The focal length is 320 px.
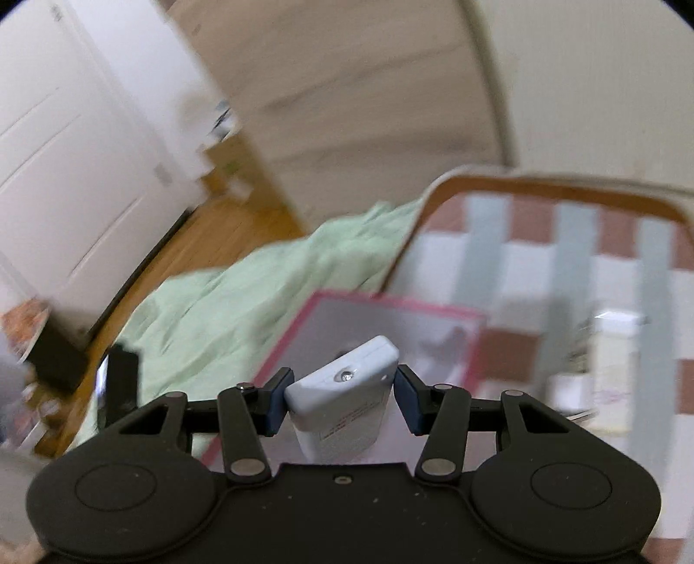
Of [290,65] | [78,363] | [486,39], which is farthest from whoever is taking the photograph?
[78,363]

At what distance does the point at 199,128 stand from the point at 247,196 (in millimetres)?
492

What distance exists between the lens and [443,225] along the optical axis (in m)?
0.470

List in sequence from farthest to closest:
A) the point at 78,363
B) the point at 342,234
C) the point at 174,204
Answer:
the point at 174,204
the point at 78,363
the point at 342,234

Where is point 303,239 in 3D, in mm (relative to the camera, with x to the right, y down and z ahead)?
(-85, -136, 720)

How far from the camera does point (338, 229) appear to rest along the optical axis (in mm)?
605

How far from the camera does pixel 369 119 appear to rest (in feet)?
1.385

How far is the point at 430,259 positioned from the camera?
476 millimetres

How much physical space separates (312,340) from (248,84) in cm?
43.1

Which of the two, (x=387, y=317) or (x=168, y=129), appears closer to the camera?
(x=387, y=317)

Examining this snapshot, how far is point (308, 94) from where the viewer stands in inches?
16.72

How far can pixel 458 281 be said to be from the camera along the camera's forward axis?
1.430ft

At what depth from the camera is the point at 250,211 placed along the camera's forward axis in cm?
99.1

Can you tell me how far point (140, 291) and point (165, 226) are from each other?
0.372 meters

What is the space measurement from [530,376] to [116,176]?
1.466 metres

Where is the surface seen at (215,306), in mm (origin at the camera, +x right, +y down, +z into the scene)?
(-269, 15, 661)

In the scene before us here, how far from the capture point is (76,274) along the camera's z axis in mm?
942

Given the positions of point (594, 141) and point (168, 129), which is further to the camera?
point (168, 129)

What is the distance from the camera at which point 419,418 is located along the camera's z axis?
96 millimetres

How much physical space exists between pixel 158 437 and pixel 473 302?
1.348ft

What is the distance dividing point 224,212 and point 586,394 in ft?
3.935

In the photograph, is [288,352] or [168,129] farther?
[168,129]

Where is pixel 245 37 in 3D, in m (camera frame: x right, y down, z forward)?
(-0.147, -0.403, 0.361)
